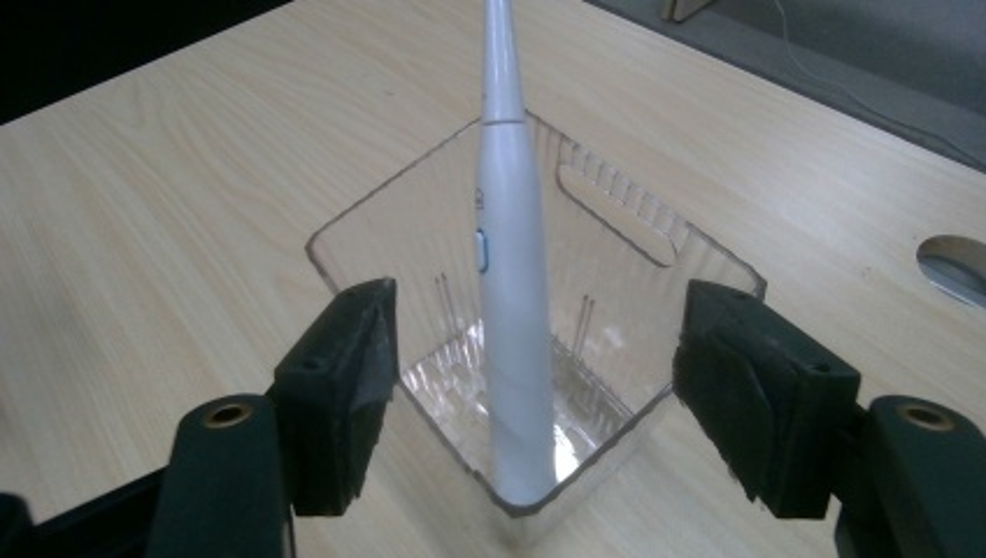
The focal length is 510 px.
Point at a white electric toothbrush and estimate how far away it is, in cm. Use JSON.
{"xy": [508, 280], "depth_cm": 17.2}
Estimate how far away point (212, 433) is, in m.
0.061
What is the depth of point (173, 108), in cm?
38.1
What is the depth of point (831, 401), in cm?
6.7
